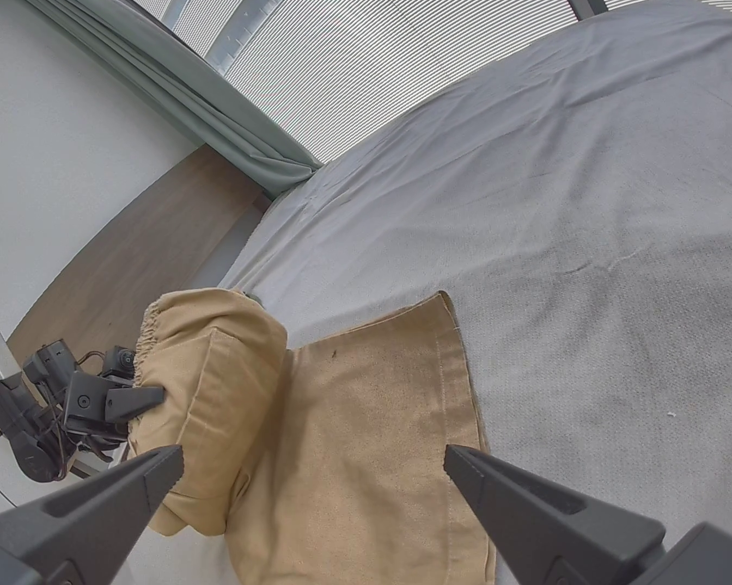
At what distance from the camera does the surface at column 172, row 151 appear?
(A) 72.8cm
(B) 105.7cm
(B)
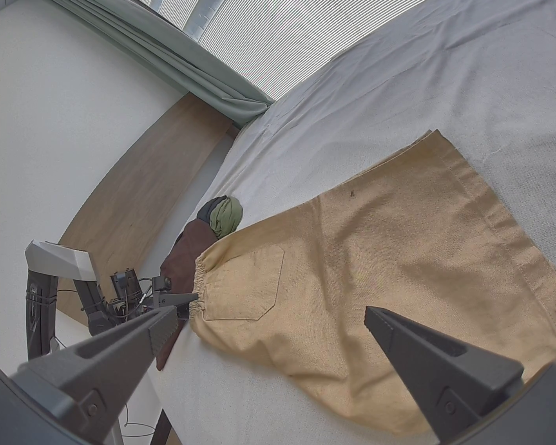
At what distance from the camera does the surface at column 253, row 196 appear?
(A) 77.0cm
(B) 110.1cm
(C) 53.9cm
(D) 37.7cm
(C)
